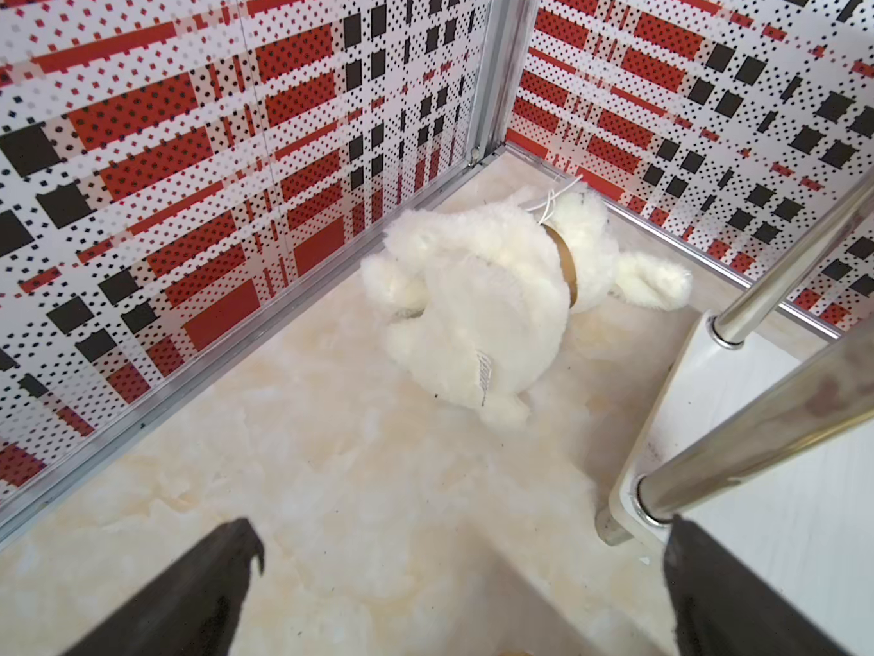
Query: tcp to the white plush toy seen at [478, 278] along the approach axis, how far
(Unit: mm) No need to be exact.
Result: 193 mm.
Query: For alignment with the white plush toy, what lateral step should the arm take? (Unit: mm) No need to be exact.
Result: Something like 17 mm to the right.
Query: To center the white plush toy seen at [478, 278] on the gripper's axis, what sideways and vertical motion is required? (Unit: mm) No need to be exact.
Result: It's 17 mm to the right and 27 mm down.
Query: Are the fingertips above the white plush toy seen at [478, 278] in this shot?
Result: No.
